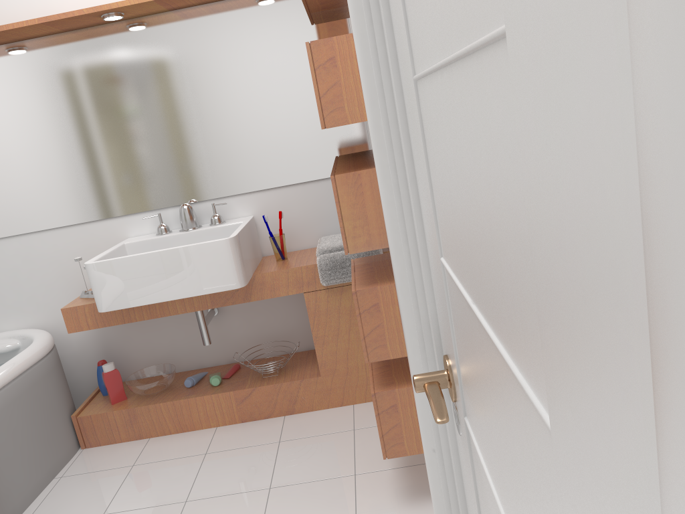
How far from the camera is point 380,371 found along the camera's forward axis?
207 centimetres

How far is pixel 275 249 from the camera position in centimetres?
282

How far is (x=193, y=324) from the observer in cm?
311

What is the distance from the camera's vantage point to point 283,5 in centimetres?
273

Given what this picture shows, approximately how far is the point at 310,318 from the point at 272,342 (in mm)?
499

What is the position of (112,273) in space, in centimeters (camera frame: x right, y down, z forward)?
(-96, 7, 248)

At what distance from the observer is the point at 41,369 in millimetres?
2692

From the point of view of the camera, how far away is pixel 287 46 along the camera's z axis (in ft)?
9.10

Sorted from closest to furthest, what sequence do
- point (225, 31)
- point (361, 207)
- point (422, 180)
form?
point (422, 180)
point (361, 207)
point (225, 31)

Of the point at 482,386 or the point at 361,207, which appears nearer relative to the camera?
the point at 482,386

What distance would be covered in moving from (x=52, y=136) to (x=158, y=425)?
1.49 metres

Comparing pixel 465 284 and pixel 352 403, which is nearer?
pixel 465 284

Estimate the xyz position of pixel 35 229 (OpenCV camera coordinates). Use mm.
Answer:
(-1546, -140, 2983)

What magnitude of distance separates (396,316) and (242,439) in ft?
4.01

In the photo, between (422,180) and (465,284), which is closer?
(465,284)

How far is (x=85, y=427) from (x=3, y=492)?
21.4 inches

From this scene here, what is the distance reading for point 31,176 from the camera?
2922 millimetres

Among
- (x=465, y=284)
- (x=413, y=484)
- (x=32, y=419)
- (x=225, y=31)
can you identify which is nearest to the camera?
(x=465, y=284)

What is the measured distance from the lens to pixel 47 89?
283 centimetres

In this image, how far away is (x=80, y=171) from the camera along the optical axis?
292 cm

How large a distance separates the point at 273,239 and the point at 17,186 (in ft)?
4.32

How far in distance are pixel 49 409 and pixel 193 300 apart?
0.82 meters

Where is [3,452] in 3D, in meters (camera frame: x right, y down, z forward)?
(-1.36, 0.78, 2.37)
